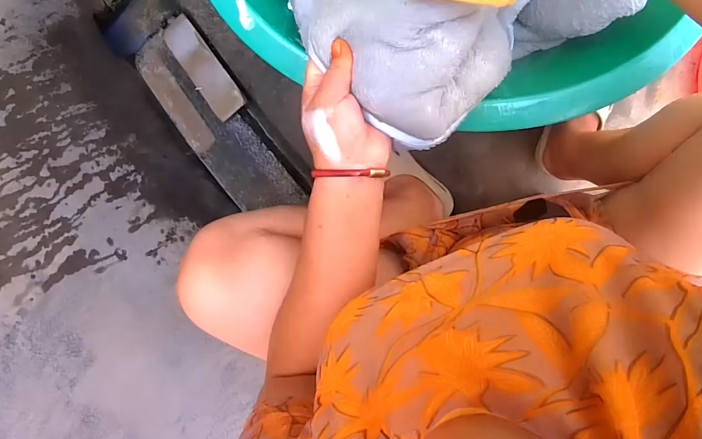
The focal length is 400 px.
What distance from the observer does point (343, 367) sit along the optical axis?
0.24 metres

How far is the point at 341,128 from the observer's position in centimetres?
30.6

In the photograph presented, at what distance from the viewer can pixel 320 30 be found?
314 millimetres

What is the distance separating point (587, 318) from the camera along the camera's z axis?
16.3 cm

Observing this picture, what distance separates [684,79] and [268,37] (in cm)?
71.3

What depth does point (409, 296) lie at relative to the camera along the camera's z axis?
256 millimetres

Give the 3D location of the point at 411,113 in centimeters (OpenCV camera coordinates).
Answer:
(5.0, -8.8, 31.9)

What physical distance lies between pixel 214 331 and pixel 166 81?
55.4 cm

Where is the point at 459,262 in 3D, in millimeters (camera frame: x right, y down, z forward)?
(72, 30, 259)

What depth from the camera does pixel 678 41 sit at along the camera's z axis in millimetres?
310

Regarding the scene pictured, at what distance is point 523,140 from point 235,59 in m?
0.56

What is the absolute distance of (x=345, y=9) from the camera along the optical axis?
30.3 centimetres

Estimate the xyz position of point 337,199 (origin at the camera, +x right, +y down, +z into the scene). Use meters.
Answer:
(-0.011, -0.016, 0.320)

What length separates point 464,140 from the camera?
2.189 feet

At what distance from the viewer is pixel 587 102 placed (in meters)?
0.38

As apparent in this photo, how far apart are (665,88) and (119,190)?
0.98 metres
